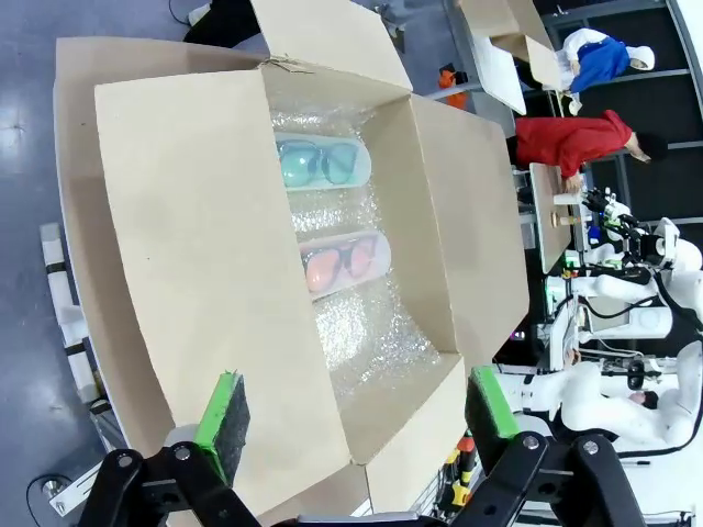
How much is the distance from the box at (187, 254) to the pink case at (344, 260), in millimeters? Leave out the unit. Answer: 269
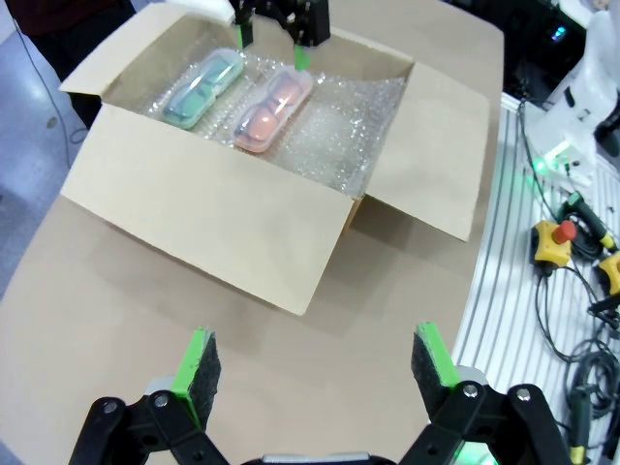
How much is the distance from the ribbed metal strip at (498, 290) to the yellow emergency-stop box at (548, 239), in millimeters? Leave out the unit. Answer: 148
